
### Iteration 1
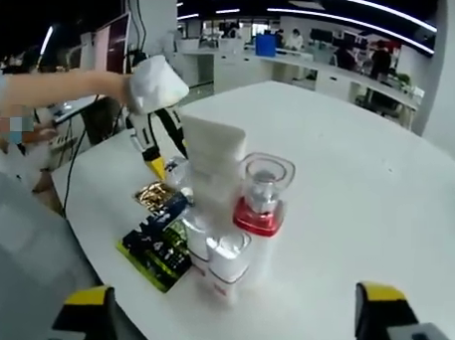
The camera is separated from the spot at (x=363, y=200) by 0.34 m.
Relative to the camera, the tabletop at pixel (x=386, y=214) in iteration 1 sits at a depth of 0.31 m.

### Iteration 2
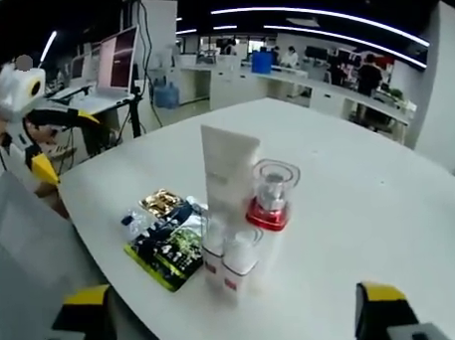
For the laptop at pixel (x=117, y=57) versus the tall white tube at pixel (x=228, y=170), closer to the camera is the tall white tube.
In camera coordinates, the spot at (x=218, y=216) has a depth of 0.19 m.
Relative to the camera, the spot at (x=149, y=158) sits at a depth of 0.52 m.
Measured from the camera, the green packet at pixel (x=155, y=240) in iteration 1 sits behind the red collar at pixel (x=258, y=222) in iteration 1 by 0.13 m.
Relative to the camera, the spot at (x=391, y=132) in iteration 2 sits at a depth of 2.25 m.
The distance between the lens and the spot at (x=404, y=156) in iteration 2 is 0.67 m.
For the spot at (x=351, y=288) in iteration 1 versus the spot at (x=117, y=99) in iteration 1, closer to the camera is the spot at (x=351, y=288) in iteration 1.
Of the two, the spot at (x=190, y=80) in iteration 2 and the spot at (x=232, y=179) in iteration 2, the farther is the spot at (x=190, y=80) in iteration 2.
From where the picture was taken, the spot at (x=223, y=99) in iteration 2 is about 2.94 m away.
